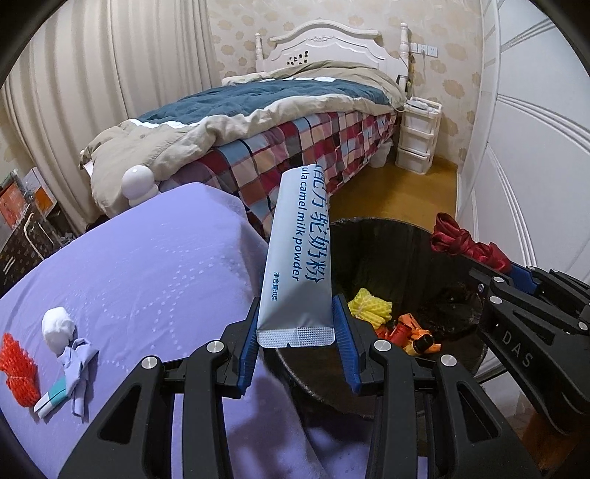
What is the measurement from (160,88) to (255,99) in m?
1.65

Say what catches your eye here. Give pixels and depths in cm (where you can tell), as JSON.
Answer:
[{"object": "folded purple wrapper", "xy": [79, 365]}, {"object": "small teal-white packet", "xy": [50, 400]}, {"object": "bed", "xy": [295, 122], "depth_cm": 59.0}, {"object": "white-and-blue milk powder sachet", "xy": [299, 251], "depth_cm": 10.4}, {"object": "purple-covered table", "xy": [148, 265], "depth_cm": 18.4}, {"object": "black-lined trash bin", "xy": [398, 228], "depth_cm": 31.0}]

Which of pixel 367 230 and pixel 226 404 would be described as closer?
pixel 226 404

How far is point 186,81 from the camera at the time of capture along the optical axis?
1.51m

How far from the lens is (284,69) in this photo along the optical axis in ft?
4.77

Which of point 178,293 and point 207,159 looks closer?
point 178,293

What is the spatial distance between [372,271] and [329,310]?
263mm

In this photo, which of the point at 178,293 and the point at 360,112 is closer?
the point at 178,293

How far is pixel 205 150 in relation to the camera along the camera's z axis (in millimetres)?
388

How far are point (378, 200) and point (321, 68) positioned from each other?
45.08 inches

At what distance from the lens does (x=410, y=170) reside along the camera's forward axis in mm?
1538

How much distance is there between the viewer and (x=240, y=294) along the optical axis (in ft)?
0.54

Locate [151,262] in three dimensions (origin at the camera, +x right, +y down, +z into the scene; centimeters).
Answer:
(-14.1, 1.5, 18.6)

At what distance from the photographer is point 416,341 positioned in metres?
0.25

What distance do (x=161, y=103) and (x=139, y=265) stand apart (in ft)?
6.88

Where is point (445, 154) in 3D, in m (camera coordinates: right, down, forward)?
(1.279, -0.803, 1.541)

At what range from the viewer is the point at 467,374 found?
5.3cm

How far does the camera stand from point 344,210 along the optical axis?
4.032 feet
